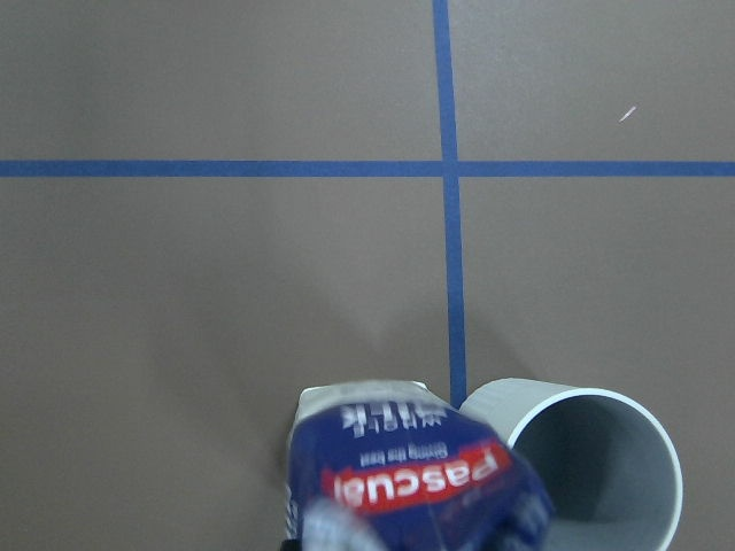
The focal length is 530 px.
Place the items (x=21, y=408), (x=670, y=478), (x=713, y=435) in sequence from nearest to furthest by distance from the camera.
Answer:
(x=670, y=478), (x=21, y=408), (x=713, y=435)

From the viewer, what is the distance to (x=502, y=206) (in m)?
0.33

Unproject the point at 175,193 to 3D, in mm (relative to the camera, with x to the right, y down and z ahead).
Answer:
(-114, -51, 317)

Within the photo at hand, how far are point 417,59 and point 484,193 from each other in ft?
0.31

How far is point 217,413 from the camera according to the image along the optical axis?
1.010ft

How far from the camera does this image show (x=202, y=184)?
0.32 m

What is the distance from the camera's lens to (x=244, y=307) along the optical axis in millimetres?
315

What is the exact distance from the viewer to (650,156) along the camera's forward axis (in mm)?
345

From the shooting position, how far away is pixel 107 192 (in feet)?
1.03

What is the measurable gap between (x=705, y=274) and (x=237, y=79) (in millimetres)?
320

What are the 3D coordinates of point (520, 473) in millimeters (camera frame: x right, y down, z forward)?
(52, 66, 181)

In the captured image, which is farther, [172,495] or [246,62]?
[246,62]

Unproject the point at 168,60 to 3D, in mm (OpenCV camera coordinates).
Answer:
(-121, -132, 323)

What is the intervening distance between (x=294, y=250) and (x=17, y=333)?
0.16m

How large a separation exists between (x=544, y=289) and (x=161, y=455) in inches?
9.73

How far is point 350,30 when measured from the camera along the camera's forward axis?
33.5cm

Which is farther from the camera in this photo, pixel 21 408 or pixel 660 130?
pixel 660 130

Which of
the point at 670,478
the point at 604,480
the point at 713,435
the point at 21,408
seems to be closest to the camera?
the point at 670,478

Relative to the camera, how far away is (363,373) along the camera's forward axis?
0.32 m

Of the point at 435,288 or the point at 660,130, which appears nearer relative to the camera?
the point at 435,288

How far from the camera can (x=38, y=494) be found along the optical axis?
295 mm

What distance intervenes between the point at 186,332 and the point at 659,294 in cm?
29.2

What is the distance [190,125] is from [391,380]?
195mm
